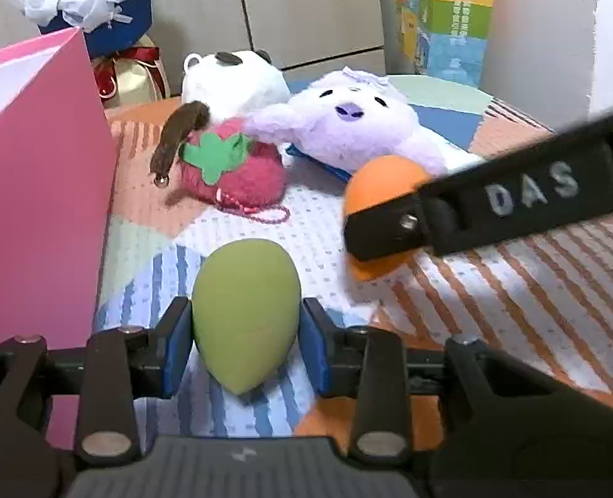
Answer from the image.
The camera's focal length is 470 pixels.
From the lens, the spot at pixel (21, 133) is about 5.8 inches away.
The estimated depth of the spot at pixel (156, 317) from the camera is 8.1 inches.
Given the spot at pixel (438, 4) and the spot at pixel (400, 81), the farther one from the lens is the spot at pixel (438, 4).
Of the spot at pixel (187, 79) and the spot at pixel (248, 5), the camera is farther from the spot at pixel (248, 5).
As the crow flies, the spot at pixel (187, 79) to the spot at pixel (400, 81) is 9.9 inches.
From the spot at pixel (369, 46) to the spot at pixel (156, 317) it is 41.1 inches.
